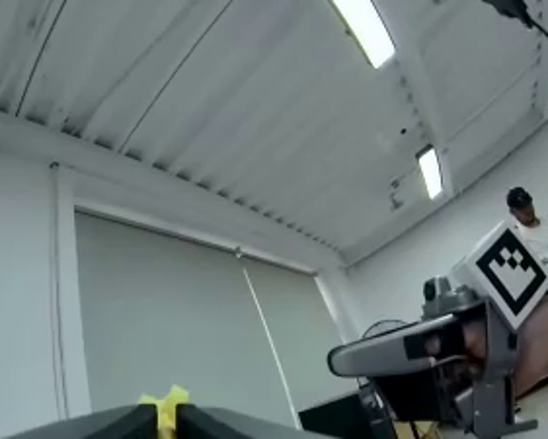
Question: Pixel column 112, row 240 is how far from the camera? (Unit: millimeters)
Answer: 1744 mm, roughly.

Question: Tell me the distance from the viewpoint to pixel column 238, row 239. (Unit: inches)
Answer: 117.1 in, roughly.

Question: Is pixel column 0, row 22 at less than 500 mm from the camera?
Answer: nope

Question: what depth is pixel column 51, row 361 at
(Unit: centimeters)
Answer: 82.4 cm, roughly.

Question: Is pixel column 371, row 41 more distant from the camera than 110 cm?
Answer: yep

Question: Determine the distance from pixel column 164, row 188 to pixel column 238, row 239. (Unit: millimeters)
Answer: It's about 1046 mm.

